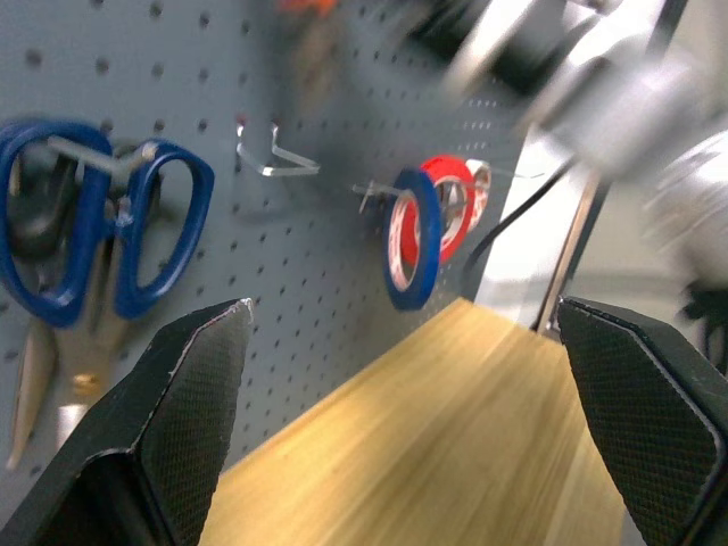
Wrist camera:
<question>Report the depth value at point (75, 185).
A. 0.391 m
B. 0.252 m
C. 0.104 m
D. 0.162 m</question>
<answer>D. 0.162 m</answer>
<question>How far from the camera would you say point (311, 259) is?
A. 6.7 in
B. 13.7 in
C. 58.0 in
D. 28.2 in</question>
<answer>B. 13.7 in</answer>
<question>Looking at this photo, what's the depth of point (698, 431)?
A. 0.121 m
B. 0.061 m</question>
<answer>B. 0.061 m</answer>
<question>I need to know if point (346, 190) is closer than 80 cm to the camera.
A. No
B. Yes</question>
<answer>B. Yes</answer>
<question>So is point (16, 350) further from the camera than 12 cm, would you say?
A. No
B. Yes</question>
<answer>B. Yes</answer>
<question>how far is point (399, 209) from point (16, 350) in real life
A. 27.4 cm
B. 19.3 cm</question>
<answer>A. 27.4 cm</answer>
